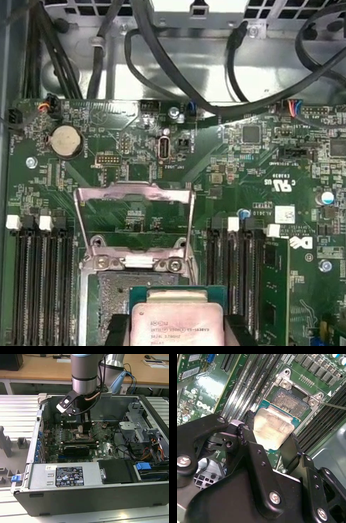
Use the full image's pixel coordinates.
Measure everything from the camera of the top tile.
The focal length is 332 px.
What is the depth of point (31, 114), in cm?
22.2
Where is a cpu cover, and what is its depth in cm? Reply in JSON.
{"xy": [129, 190], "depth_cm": 21.7}
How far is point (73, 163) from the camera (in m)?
0.221
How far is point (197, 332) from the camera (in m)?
0.153
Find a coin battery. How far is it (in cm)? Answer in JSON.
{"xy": [66, 141], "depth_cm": 21.6}
